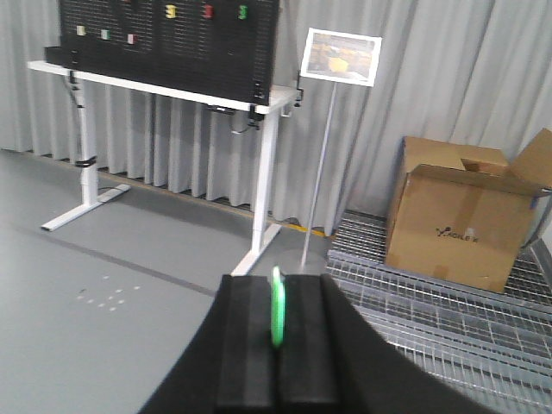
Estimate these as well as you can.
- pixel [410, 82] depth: 2.15 m.
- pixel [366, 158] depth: 2.35 m.
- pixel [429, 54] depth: 2.08 m.
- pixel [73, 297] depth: 1.76 m.
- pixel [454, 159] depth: 1.93 m.
